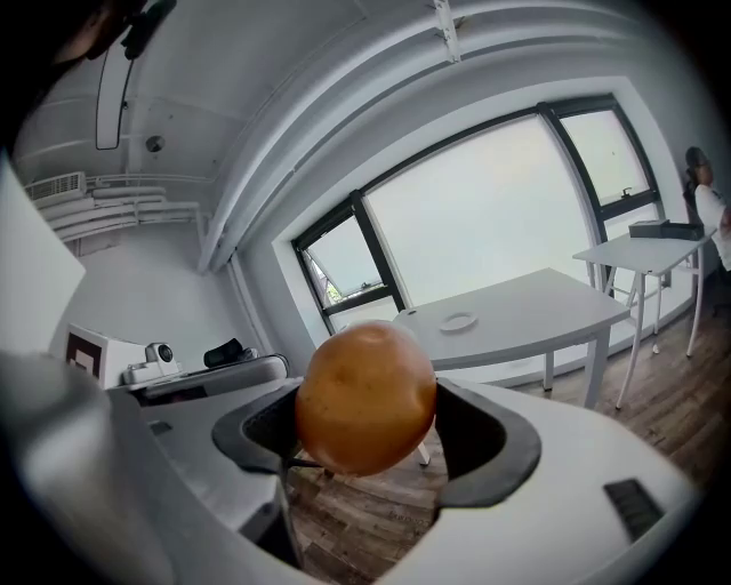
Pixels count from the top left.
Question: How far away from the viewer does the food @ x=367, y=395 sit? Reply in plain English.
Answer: As far as I can tell, the food @ x=367, y=395 is 0.072m from the camera.

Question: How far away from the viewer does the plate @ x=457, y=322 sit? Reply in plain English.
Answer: As far as I can tell, the plate @ x=457, y=322 is 0.598m from the camera.

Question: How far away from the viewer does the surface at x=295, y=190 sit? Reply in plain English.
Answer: As far as I can tell, the surface at x=295, y=190 is 1.268m from the camera.

